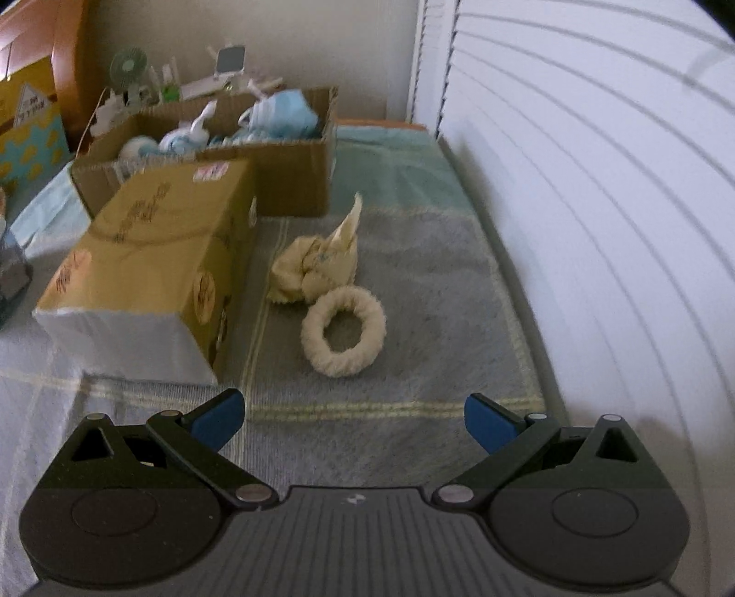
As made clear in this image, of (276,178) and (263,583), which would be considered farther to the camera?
(276,178)

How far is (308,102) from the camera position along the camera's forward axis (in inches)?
11.20

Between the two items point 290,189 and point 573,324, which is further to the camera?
point 290,189

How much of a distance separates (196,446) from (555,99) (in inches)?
9.82

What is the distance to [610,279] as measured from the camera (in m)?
0.133

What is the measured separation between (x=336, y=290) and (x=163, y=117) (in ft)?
0.993

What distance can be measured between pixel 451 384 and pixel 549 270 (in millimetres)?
101

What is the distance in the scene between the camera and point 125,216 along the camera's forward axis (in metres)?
0.151

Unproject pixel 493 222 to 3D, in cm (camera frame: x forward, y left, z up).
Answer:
(27.4, -11.6, 8.1)

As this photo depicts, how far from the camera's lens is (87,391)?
148 millimetres

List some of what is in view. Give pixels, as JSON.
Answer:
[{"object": "fuzzy cream ring", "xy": [343, 331]}]

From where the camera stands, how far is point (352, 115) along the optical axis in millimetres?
858

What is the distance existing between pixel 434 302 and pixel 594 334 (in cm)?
9.3

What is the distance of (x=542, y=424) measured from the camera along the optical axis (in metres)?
0.083

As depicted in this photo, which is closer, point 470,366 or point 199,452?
point 199,452

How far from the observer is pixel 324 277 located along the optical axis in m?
0.179

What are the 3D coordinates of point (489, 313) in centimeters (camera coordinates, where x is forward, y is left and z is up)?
(19.3, -7.7, 0.1)

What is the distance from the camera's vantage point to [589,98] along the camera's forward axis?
126 millimetres
